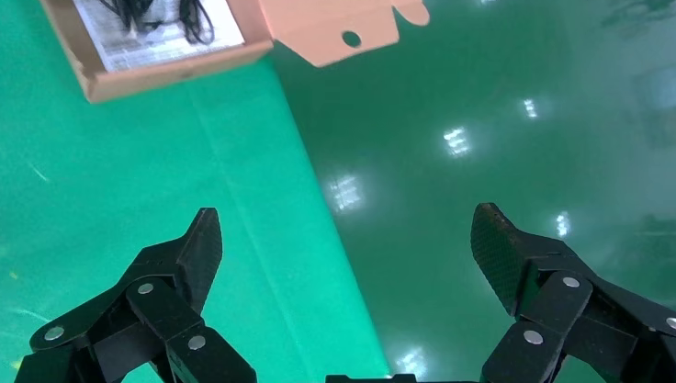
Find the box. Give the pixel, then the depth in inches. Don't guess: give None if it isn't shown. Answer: (158, 68), 13.9 inches
